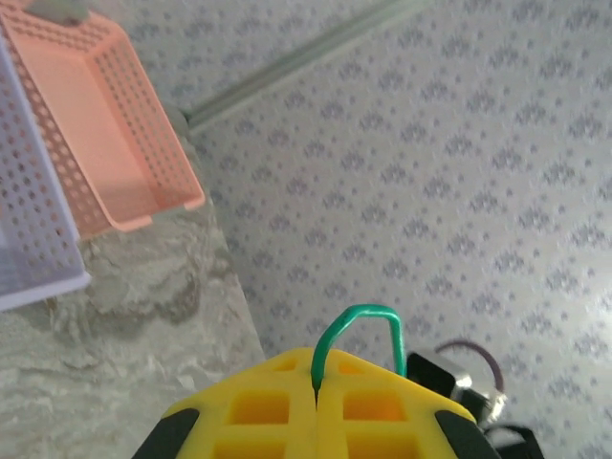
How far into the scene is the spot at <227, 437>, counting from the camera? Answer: 0.059 m
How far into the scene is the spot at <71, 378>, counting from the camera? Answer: 0.385 m
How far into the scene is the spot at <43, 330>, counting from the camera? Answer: 0.377 m
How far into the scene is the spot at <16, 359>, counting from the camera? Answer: 0.346 m
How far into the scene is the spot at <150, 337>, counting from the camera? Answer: 0.500 m
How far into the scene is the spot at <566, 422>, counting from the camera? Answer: 0.643 m
